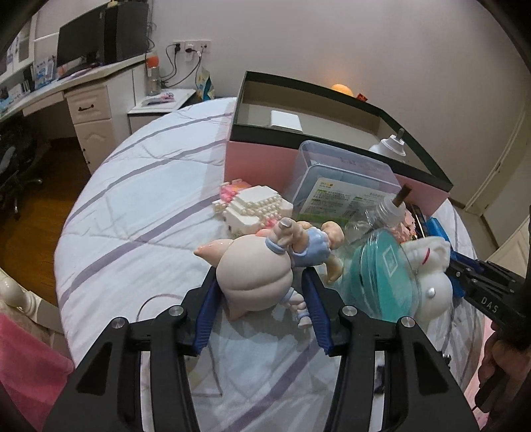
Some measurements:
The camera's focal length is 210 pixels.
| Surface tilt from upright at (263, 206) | 82 deg |
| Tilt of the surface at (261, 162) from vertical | 1 deg |
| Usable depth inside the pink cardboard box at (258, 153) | 52 millimetres |
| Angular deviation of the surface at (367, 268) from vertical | 56 deg |
